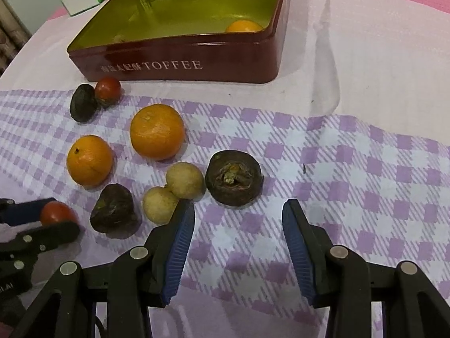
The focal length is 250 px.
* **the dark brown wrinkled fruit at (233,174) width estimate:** 4 centimetres
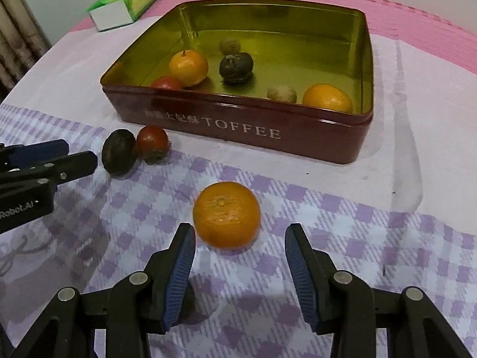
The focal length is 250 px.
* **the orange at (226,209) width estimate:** 4 centimetres
